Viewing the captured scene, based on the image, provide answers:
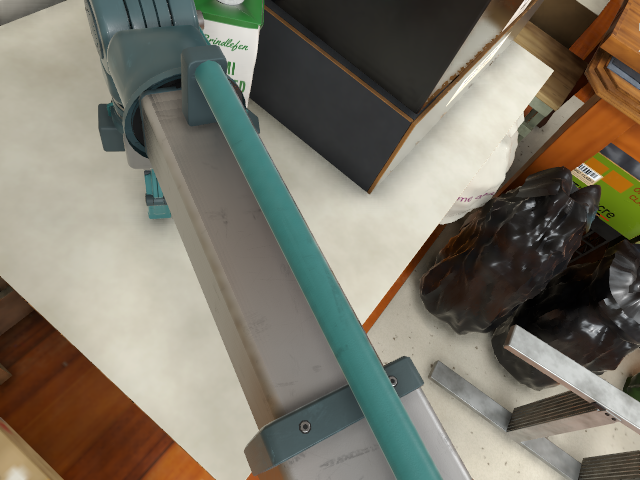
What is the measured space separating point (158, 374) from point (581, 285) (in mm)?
1196

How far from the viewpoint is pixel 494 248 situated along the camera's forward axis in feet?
3.907

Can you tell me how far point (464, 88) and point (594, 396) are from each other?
0.778m

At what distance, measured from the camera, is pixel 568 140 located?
3.984 feet

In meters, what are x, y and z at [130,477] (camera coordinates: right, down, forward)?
(-0.460, 0.576, 1.076)

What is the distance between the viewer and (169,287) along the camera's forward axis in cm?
50.4

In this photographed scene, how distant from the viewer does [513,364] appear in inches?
55.71

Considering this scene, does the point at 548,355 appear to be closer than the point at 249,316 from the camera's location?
No

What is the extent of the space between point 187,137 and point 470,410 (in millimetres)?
1382

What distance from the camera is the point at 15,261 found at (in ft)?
1.552

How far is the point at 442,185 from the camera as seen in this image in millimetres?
691

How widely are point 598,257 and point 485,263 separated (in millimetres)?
639

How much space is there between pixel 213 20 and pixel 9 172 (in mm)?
310

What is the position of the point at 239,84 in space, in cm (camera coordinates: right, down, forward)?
(-8.7, -16.8, 47.8)

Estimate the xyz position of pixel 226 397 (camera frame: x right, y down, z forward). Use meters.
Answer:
(-0.098, 0.166, 0.467)

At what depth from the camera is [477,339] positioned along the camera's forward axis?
4.942 feet

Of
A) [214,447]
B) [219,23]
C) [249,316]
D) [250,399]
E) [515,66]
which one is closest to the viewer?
[249,316]

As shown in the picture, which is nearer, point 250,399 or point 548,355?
point 250,399

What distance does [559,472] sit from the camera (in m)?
1.352

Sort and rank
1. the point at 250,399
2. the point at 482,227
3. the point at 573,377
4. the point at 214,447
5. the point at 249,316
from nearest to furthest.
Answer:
1. the point at 249,316
2. the point at 250,399
3. the point at 214,447
4. the point at 573,377
5. the point at 482,227

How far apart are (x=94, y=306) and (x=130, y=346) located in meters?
0.059

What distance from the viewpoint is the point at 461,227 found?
1.703m

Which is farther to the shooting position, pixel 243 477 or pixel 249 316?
pixel 243 477
